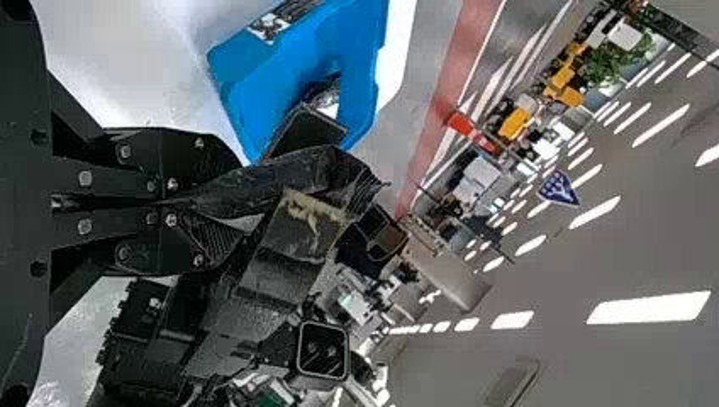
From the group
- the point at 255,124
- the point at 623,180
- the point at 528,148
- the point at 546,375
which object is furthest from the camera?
the point at 528,148

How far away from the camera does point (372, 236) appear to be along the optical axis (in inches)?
168.29

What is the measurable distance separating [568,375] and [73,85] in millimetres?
3861

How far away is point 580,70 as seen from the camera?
8.826 m

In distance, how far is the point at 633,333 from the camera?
9.601 ft

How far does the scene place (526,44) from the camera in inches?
214.74

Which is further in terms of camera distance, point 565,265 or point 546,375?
point 565,265

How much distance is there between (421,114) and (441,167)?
3.051m

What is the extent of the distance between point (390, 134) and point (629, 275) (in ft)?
8.851

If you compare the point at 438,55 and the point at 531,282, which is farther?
the point at 531,282

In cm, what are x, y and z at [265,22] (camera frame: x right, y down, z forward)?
(-10.0, -19.0, 38.7)

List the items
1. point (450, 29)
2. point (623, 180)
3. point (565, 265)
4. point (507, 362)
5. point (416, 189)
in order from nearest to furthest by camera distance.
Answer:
1. point (450, 29)
2. point (507, 362)
3. point (565, 265)
4. point (623, 180)
5. point (416, 189)

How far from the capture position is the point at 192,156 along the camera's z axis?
154 mm

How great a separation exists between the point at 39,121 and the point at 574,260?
17.598ft

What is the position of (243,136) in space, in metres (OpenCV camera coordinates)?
(-0.134, -0.076, 0.422)

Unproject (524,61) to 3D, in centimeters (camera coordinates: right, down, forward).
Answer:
(278.3, -237.2, 615.5)

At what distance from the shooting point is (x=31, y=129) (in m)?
0.081

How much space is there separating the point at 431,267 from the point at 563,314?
3044 millimetres

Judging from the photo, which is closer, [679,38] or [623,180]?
[623,180]

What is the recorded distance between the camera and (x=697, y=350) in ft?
7.718

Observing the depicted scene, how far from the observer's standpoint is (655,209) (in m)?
4.024

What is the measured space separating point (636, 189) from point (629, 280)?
5.949ft

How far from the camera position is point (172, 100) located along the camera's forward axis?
1.281 feet
